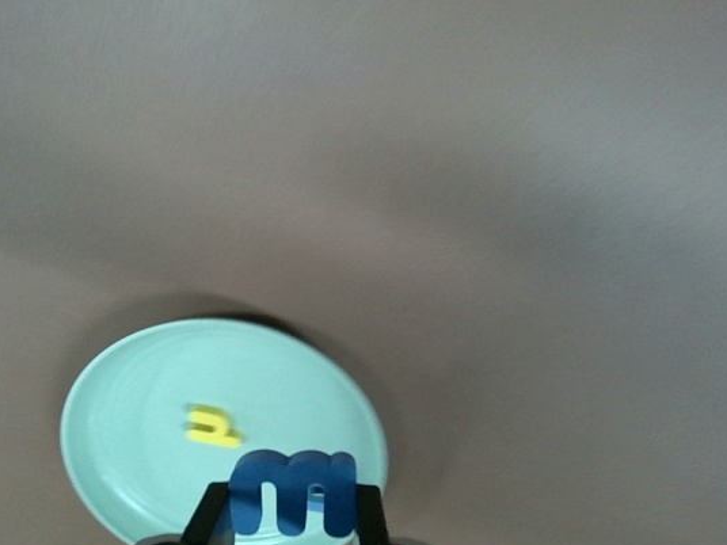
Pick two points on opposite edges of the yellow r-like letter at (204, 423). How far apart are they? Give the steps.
Physical size ≈ 3.0 cm
Edge pixels: (188, 420), (234, 430)
Size in the image = √((234 − 188)² + (430 − 420)²) = 47 px
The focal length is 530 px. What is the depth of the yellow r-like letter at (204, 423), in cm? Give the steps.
Distance = focal length × physical size / size in the image = 530 × 3.0 / 47 = 33.8 cm
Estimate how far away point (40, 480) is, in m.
0.372
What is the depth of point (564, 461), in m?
0.352
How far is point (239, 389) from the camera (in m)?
0.329
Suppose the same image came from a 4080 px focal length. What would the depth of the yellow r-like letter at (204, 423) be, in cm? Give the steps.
Distance = focal length × physical size / size in the image = 4080 × 3.0 / 47 = 260.4 cm
